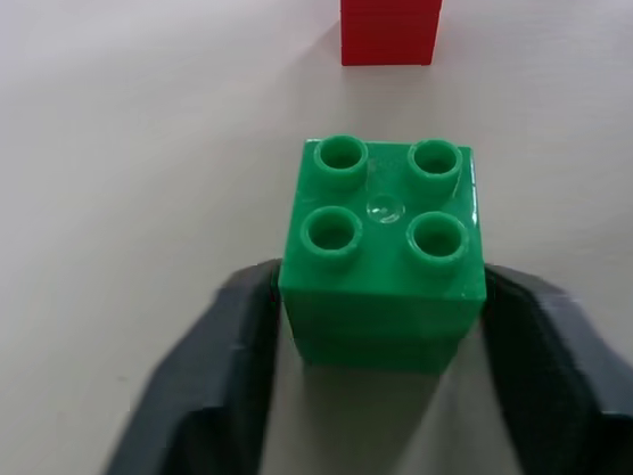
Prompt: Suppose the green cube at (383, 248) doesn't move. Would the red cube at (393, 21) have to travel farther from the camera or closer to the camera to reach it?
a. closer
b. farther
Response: a. closer

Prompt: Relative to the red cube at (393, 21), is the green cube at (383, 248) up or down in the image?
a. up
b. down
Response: b. down

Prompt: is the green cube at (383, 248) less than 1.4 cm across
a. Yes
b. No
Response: b. No

